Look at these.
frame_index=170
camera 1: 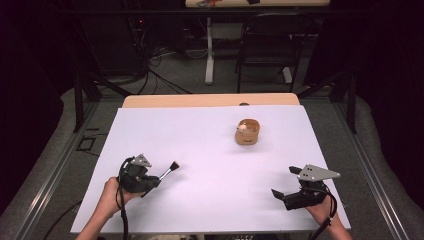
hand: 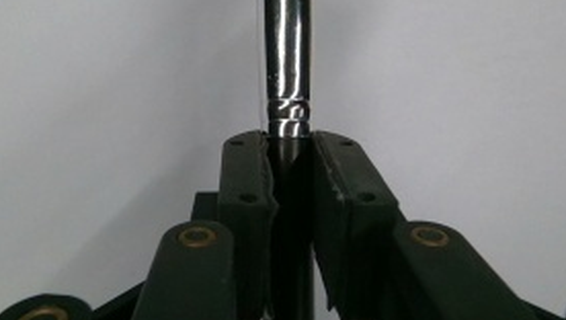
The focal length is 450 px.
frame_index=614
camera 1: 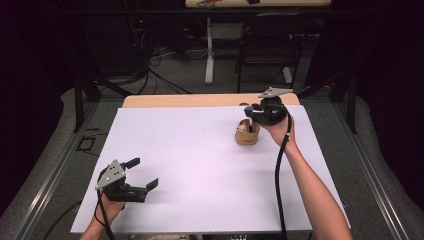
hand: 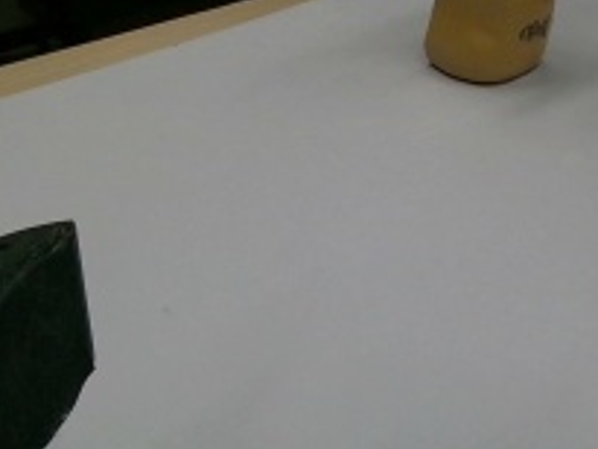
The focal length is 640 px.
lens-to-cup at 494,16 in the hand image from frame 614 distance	0.374 m
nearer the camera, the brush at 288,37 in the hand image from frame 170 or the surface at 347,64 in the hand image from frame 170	the brush at 288,37 in the hand image from frame 170
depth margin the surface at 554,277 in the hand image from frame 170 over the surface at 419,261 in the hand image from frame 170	0.081 m
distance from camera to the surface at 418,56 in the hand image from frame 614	0.439 m
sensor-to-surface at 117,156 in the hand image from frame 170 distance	0.137 m
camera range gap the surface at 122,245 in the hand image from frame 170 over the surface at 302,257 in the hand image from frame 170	0.039 m
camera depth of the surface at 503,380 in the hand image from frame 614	0.210 m
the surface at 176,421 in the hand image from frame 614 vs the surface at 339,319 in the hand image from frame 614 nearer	the surface at 176,421 in the hand image from frame 614
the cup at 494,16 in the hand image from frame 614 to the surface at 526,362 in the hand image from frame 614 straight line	0.238 m
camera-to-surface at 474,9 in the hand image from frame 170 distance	0.170 m
